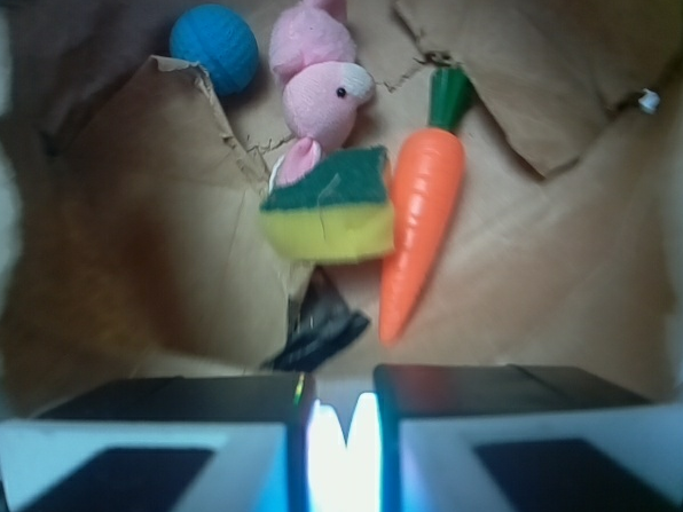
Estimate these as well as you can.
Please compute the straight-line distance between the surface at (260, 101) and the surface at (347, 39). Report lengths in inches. 2.1
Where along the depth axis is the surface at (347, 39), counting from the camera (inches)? 6.5
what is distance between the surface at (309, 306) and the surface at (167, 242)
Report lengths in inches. 3.1
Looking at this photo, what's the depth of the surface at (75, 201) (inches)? 7.2
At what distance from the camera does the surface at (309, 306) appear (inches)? 6.6
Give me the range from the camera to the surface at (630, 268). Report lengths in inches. 6.3
